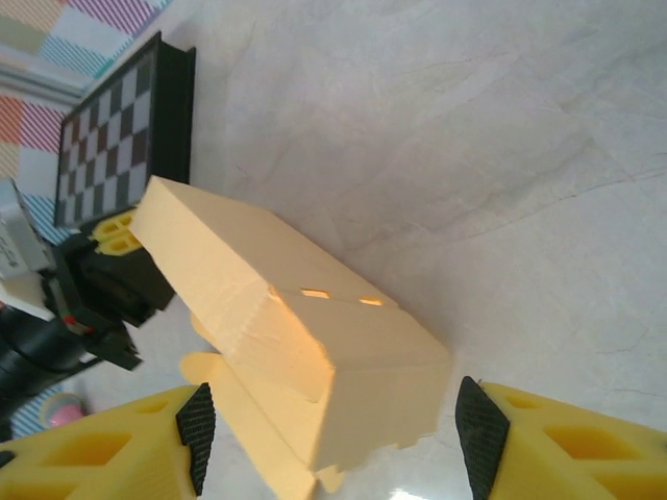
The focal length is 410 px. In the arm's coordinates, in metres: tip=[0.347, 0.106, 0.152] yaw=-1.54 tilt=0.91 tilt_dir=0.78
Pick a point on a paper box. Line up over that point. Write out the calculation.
Paper box: at (325, 375)
Going straight down, the gripper lands at: (527, 355)
Error right in the image ≈ -0.039 m
Error up in the image ≈ -0.001 m
Image right, in the arm's axes = (cos(yaw), sin(yaw)) = (cos(-1.54), sin(-1.54)) = (0.031, -1.000)
Image up, in the arm's axes = (-sin(yaw), cos(yaw)) = (1.000, 0.031)
Move = error right · image right + error up · image up = -0.039 · (0.031, -1.000) + (-0.001) · (1.000, 0.031) = (-0.002, 0.039) m
Target = tip + move = (0.347, 0.106) + (-0.002, 0.039) = (0.345, 0.145) m
Distance to move = √((-0.002)² + 0.039²) = 0.039 m
Lined up to begin with (within 0.02 m)? 0.039 ≥ 0.02, so no
